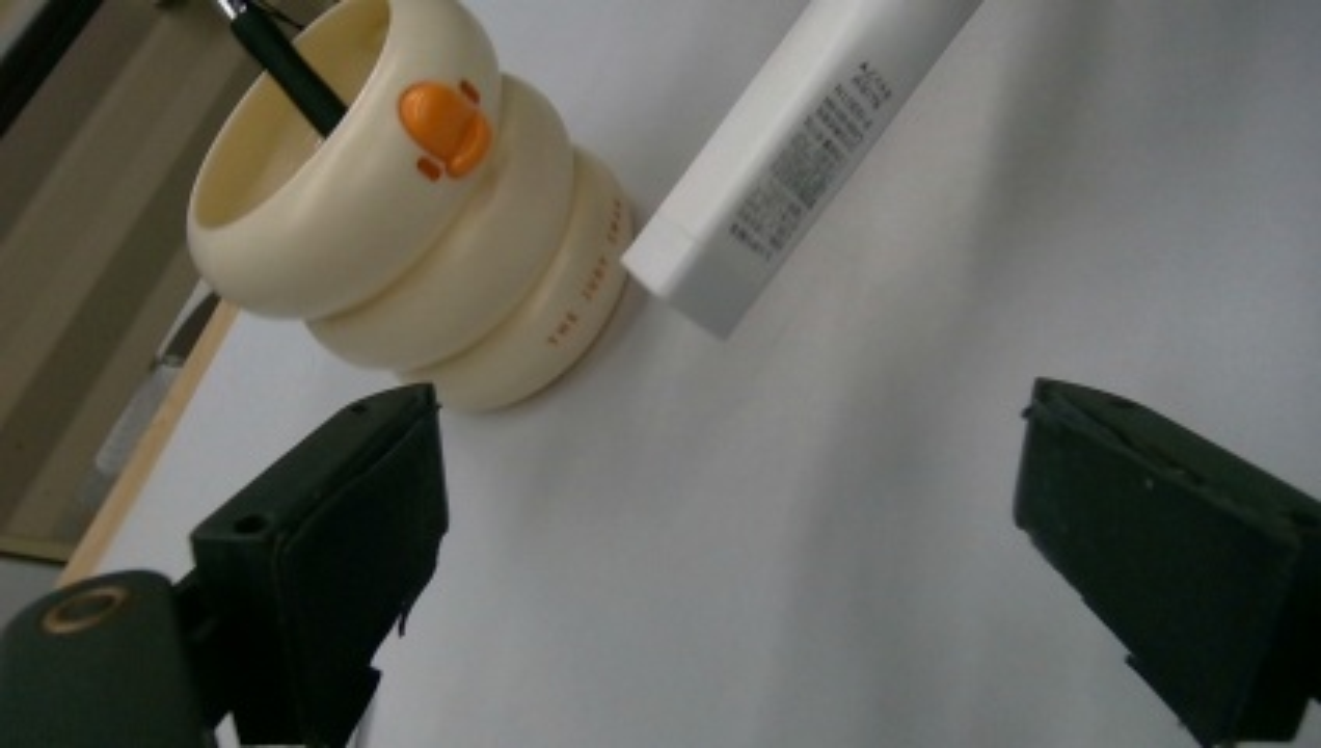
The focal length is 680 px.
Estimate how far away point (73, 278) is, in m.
1.129
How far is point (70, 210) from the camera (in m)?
1.116
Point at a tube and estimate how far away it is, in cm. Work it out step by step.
Location: (802, 160)
Opposite edges: (742, 91), (852, 173)
Size in the image = sqrt((852 - 742)**2 + (173 - 91)**2) = 137 px
Real size ~ 2.4 cm
Distance from the camera = focal length * real size / size in the image = 680 * 2.4 / 137 = 11.9 cm
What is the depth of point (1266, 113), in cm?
14.9
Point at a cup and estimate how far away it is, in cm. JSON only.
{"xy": [415, 210], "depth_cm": 16.0}
